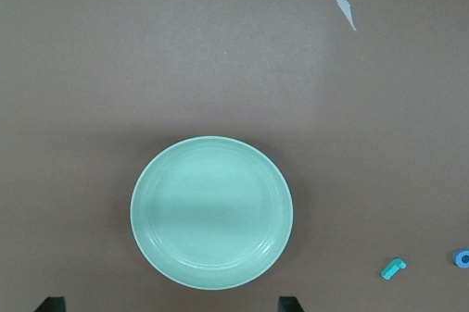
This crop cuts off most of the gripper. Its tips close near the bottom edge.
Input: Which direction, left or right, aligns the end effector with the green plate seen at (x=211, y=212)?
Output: right
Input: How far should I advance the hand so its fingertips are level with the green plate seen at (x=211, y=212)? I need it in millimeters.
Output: approx. 294 mm
